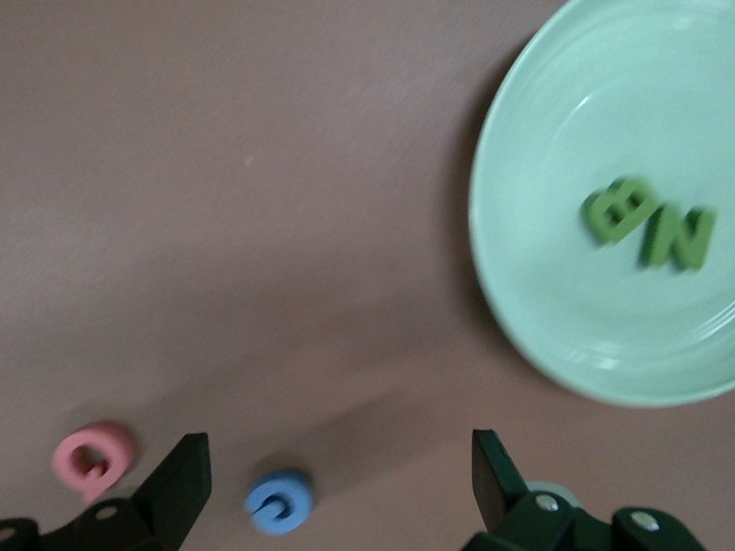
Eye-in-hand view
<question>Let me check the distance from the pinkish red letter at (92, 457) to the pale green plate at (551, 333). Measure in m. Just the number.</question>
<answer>0.236</answer>
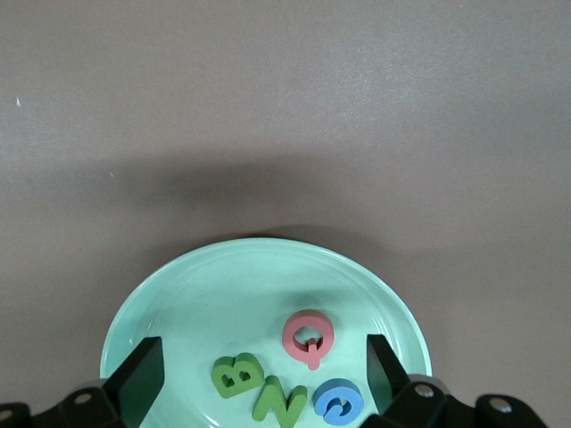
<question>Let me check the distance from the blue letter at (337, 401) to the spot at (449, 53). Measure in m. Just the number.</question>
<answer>0.222</answer>
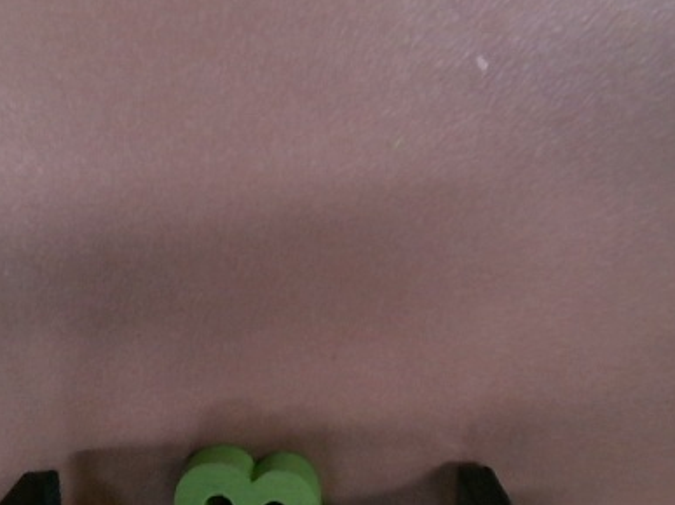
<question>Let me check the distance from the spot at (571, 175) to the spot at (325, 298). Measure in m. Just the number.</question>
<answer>0.056</answer>
